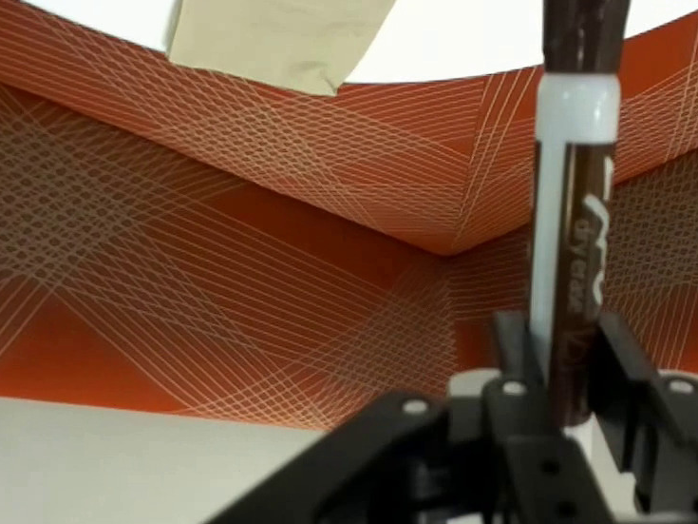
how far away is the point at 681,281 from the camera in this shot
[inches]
I'd say 41.2 inches.
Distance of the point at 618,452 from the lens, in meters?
The point at 618,452 sits about 0.138 meters away.
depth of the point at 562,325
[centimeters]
The camera is 14.6 centimeters from the point at 562,325.
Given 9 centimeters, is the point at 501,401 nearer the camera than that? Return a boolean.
false
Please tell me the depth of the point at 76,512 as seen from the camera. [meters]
Depth: 1.076 meters.
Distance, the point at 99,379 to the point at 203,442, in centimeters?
The distance is about 37.5 centimeters.
